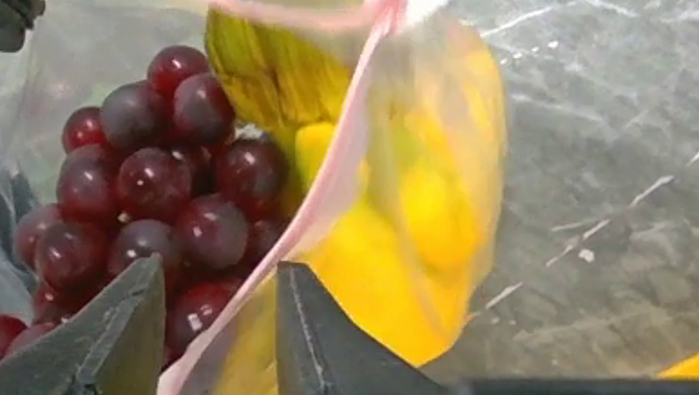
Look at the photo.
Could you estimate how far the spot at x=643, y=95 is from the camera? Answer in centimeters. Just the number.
46.5
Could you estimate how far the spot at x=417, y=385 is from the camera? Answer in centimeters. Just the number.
8.7
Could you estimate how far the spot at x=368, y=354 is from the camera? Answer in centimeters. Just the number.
9.6
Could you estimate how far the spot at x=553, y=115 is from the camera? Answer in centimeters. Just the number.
47.0
